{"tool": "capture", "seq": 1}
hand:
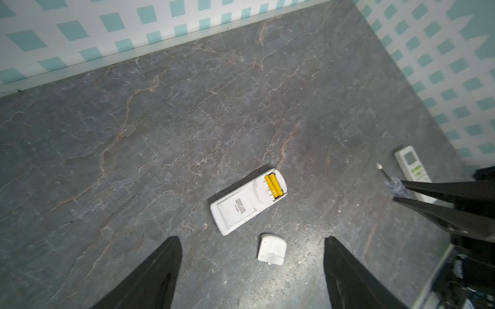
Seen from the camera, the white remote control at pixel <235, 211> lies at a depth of 0.30 metres.
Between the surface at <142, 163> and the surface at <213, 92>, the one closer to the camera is the surface at <142, 163>.
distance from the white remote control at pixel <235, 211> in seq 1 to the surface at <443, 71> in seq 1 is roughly 0.71 metres
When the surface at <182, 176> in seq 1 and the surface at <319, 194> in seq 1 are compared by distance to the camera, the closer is the surface at <182, 176> in seq 1.
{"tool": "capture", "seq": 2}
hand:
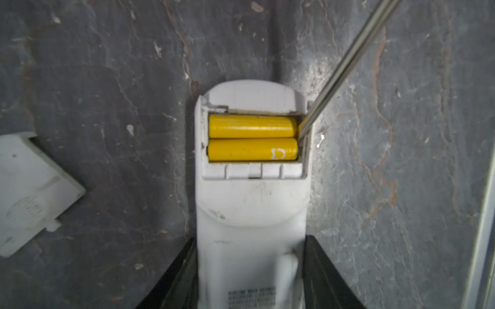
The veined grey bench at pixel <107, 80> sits 0.09 metres from the camera.
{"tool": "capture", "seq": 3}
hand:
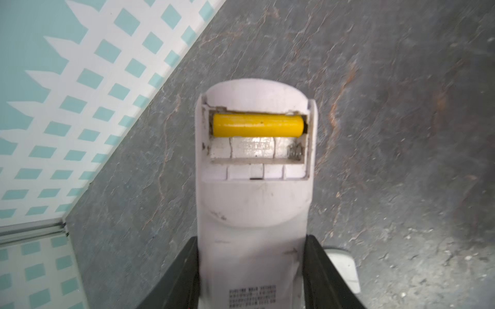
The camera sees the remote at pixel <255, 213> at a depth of 0.08 metres.
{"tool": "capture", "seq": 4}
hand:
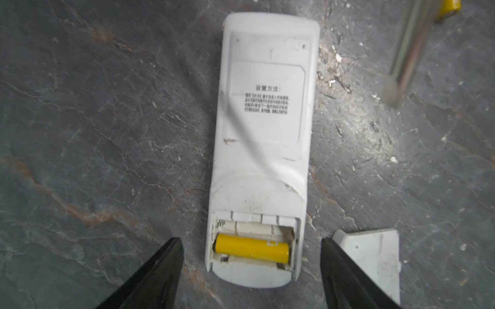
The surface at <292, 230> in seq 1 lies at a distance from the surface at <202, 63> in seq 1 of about 0.37 metres.
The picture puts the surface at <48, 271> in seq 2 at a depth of 0.09 metres.
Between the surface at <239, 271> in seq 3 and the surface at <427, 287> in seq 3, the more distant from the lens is the surface at <427, 287> in seq 3.
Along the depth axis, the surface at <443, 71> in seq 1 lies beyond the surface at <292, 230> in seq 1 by 0.17 metres.
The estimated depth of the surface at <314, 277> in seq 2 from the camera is 0.07 metres.
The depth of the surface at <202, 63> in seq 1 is 0.38 metres.
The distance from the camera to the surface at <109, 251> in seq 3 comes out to 0.37 metres.
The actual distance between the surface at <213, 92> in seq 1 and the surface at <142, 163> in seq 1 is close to 0.19 metres.
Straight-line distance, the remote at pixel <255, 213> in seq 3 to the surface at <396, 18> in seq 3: 0.31 metres.
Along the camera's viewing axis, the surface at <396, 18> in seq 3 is 0.23 metres out.
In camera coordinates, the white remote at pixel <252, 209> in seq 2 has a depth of 0.08 metres.
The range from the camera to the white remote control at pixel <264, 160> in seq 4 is 0.10 metres.
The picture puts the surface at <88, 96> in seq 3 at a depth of 0.34 metres.
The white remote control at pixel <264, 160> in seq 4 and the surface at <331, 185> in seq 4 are 0.05 metres apart.
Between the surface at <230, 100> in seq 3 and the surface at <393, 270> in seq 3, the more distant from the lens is the surface at <393, 270> in seq 3.
